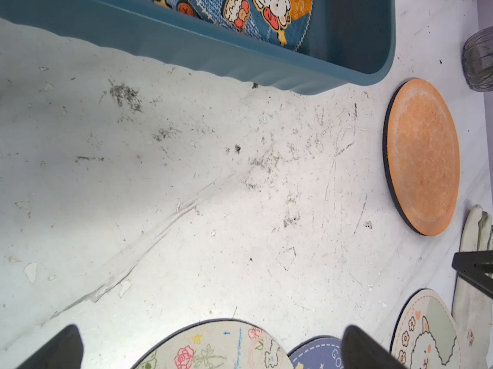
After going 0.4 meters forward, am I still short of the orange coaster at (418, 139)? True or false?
false
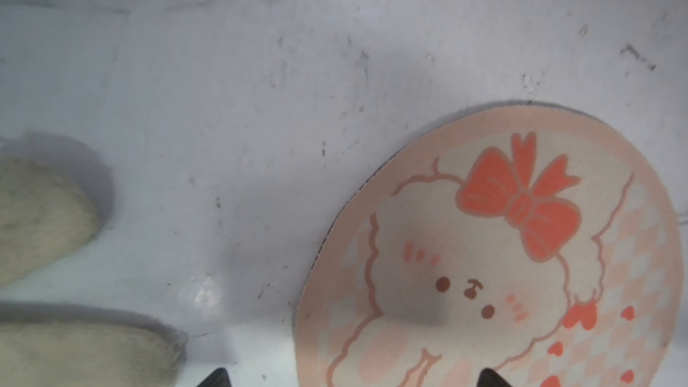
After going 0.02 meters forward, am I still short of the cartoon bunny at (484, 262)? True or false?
true
